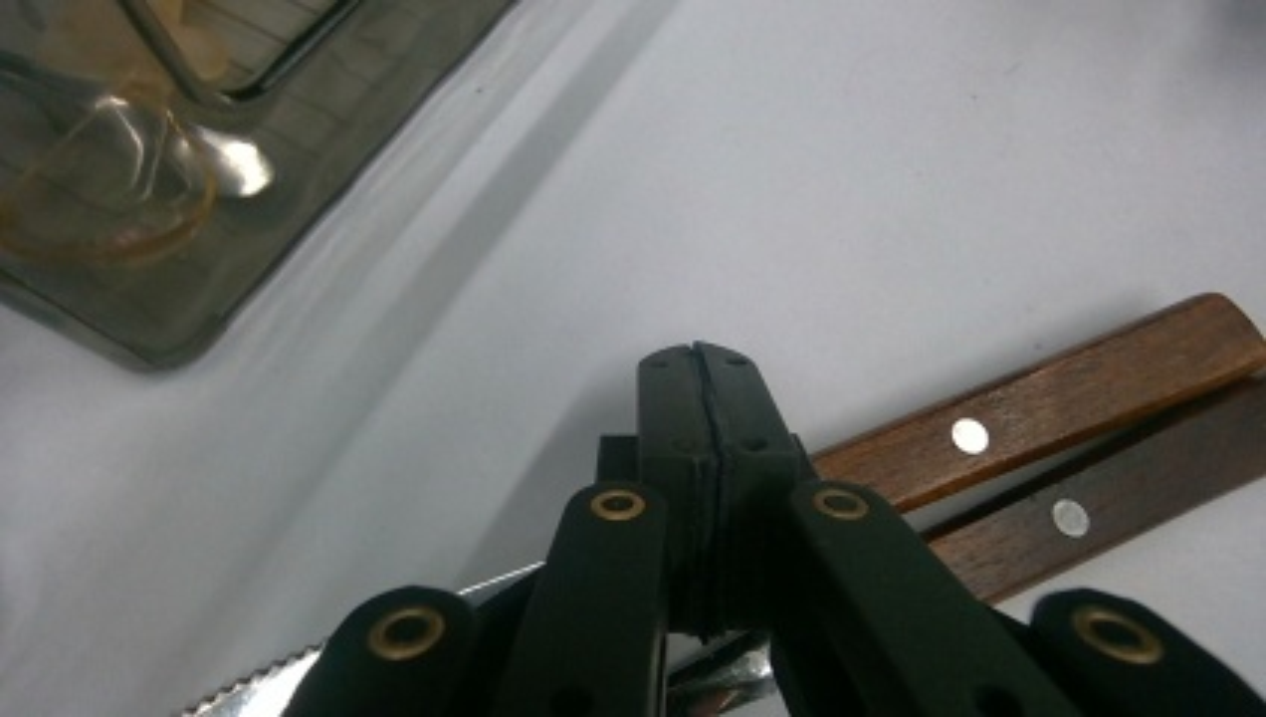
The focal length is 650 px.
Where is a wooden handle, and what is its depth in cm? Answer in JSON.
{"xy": [1192, 348], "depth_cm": 11.6}
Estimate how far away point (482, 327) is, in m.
0.119
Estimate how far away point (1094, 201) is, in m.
0.141
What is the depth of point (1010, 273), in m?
0.132
